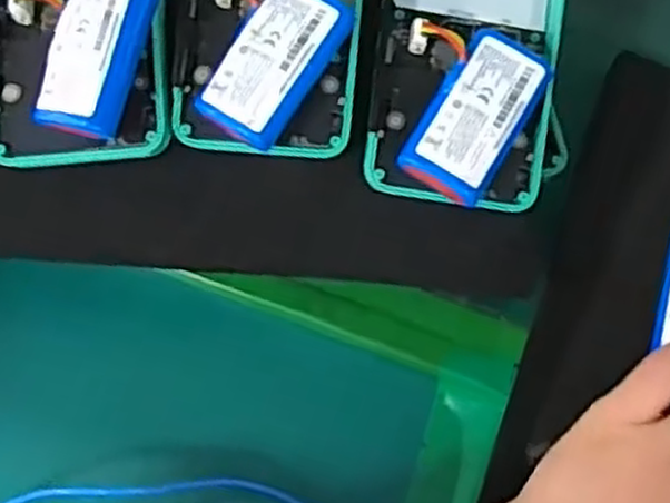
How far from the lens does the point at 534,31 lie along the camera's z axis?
0.37 meters

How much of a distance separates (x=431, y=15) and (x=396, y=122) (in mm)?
53

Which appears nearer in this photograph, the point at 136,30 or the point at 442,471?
the point at 136,30

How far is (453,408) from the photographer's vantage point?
1.305 feet

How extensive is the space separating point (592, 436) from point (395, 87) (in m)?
0.16

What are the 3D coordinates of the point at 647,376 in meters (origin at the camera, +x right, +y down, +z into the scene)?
(0.111, 0.045, 0.301)

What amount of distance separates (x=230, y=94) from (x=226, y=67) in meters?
0.01

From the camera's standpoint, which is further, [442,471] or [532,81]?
[442,471]

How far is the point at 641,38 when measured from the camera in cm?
45.9

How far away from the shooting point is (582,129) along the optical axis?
43.5cm

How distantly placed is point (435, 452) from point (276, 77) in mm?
184

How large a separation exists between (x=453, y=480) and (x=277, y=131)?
0.582 ft

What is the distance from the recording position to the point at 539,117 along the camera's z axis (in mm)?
358

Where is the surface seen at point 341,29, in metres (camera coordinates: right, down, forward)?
(0.002, -0.089, 0.342)

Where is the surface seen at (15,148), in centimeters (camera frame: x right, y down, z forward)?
(-13.1, -4.2, 35.8)

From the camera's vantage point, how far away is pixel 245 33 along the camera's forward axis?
1.114 feet

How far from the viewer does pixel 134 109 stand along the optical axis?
13.87 inches

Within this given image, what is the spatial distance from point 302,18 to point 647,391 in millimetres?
192

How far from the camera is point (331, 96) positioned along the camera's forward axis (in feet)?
1.17

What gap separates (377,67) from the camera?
1.175 feet
